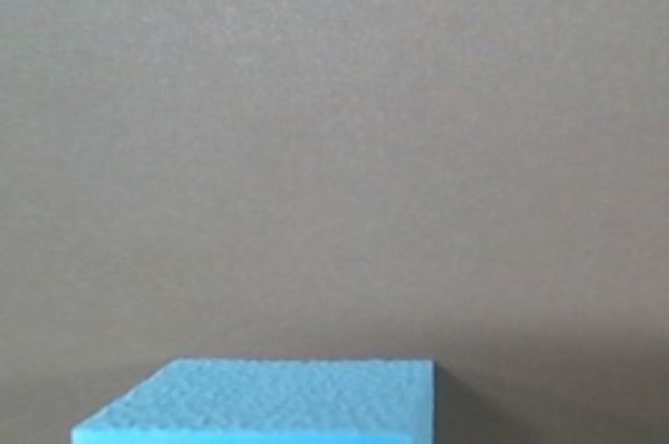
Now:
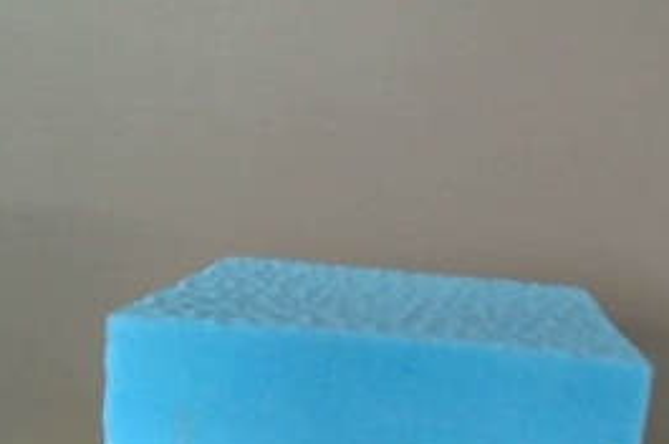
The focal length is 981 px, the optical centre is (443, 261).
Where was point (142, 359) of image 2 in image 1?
moved
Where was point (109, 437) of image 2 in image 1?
moved
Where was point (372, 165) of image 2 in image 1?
out of view
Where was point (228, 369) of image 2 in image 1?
moved
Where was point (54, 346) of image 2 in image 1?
[523, 250]
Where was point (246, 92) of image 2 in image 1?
out of view
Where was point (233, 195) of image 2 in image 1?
out of view
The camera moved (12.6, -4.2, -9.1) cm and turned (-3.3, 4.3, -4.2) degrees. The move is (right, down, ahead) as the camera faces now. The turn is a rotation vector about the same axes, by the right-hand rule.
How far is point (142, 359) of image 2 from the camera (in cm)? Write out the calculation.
In image 1: it moved, so can't triangulate
Depth by eye ≈ 10.3 cm
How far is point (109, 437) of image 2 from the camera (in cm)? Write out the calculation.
In image 1: it moved, so can't triangulate
Depth by eye ≈ 10.6 cm
